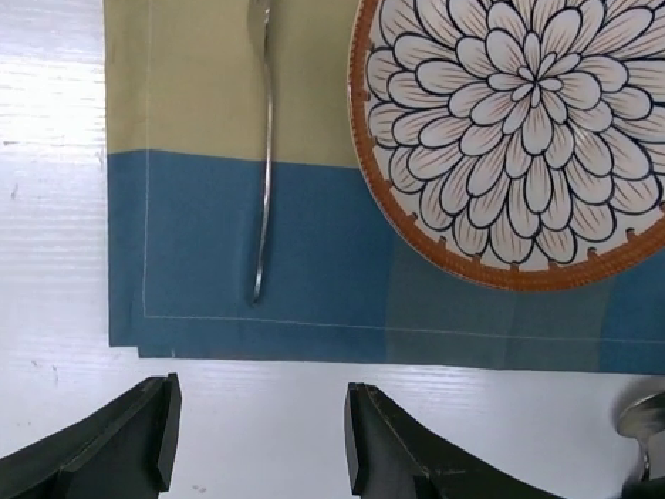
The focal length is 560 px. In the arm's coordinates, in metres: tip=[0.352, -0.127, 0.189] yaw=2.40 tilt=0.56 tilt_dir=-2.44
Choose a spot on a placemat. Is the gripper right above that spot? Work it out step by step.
Placemat: at (353, 296)
Going straight down, the gripper lands at: (247, 261)
Offset right in the picture ≈ 0.061 m
Offset up in the picture ≈ -0.021 m
Picture right, in the arm's axes = (cos(yaw), sin(yaw)) = (cos(2.40), sin(2.40)) = (-0.737, 0.675)
Picture up, in the arm's axes = (-sin(yaw), cos(yaw)) = (-0.675, -0.737)
Move = offset right · picture right + offset up · picture up = 0.061 · (-0.737, 0.675) + (-0.021) · (-0.675, -0.737) = (-0.031, 0.057) m
New position = tip + move = (0.352, -0.127) + (-0.031, 0.057) = (0.321, -0.070) m
Length of the move = √((-0.031)² + 0.057²) = 0.065 m
Lined up (within 0.02 m)? 0.065 ≥ 0.02, so no
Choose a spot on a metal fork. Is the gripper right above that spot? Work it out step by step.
Metal fork: at (257, 27)
Going straight down, the gripper lands at: (247, 261)
Offset right in the picture ≈ 0.006 m
Offset up in the picture ≈ 0.116 m
Picture right, in the arm's axes = (cos(yaw), sin(yaw)) = (cos(2.40), sin(2.40)) = (-0.737, 0.675)
Picture up, in the arm's axes = (-sin(yaw), cos(yaw)) = (-0.675, -0.737)
Move = offset right · picture right + offset up · picture up = 0.006 · (-0.737, 0.675) + 0.116 · (-0.675, -0.737) = (-0.083, -0.081) m
New position = tip + move = (0.352, -0.127) + (-0.083, -0.081) = (0.269, -0.208) m
Length of the move = √((-0.083)² + (-0.081)²) = 0.116 m
Lined up (within 0.02 m)? 0.116 ≥ 0.02, so no
